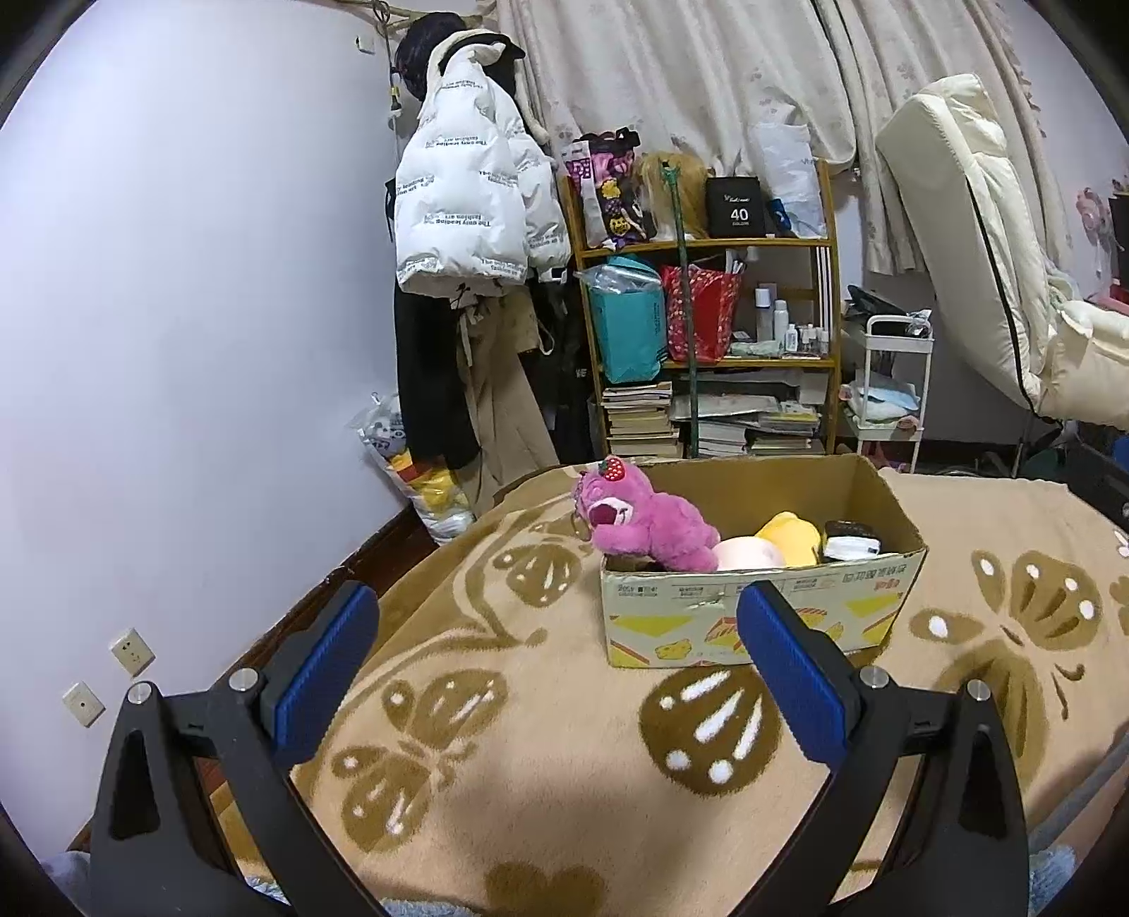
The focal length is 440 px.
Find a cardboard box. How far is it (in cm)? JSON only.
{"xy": [660, 618], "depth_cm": 28.6}
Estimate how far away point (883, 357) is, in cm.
97.7
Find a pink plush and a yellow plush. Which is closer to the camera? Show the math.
Pink plush: pixel (629, 517), depth ≈ 28.8 cm
Yellow plush: pixel (797, 539), depth ≈ 33.5 cm
Comparison: 28.8 < 33.5
Answer: pink plush
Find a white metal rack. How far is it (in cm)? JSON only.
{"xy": [864, 431], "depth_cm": 89.0}
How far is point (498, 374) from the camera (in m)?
1.163
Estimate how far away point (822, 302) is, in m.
1.089
